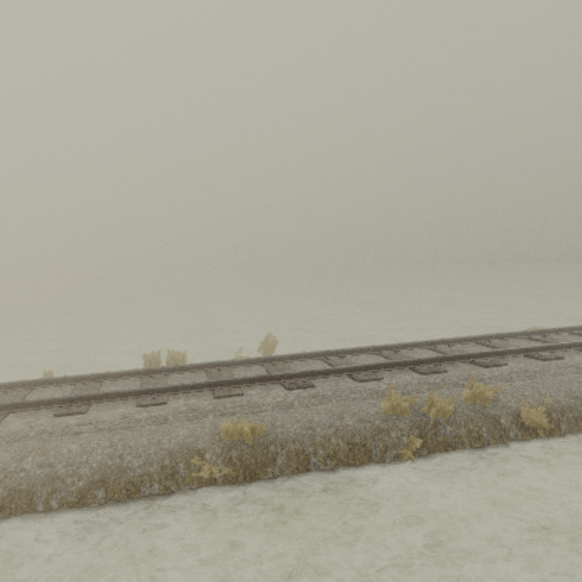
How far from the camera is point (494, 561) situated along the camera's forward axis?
223 inches

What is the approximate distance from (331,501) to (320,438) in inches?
36.1

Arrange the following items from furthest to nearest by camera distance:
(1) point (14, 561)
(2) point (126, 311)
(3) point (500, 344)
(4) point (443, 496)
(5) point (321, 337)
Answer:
1. (2) point (126, 311)
2. (5) point (321, 337)
3. (3) point (500, 344)
4. (4) point (443, 496)
5. (1) point (14, 561)

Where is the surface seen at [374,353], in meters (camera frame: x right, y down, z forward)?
(2.03, 1.60, 11.30)

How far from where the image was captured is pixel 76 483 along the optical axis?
600 cm

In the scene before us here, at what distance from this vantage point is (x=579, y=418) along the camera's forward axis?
821 centimetres

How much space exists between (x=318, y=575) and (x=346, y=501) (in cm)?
145

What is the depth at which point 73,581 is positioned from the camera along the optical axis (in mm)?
5197

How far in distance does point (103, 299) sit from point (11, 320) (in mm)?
13153

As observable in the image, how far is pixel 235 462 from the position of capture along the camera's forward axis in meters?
6.58

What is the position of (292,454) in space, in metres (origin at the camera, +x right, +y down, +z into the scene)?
(0.00, 2.54, 6.83)

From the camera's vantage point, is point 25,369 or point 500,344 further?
point 25,369

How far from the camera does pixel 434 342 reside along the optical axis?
11631mm

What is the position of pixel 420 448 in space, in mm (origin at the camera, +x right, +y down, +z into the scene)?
(2052, 2561, 7319)

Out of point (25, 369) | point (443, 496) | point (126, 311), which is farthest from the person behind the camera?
point (126, 311)

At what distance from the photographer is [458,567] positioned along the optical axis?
5.55 meters

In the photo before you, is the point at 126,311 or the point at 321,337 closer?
the point at 321,337

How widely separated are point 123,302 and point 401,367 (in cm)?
3191

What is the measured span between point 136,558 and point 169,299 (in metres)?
33.4

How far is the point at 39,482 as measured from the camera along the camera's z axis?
5943mm

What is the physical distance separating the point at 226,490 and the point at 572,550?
4519mm

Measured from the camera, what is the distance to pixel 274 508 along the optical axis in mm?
6428

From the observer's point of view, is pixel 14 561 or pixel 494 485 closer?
pixel 14 561
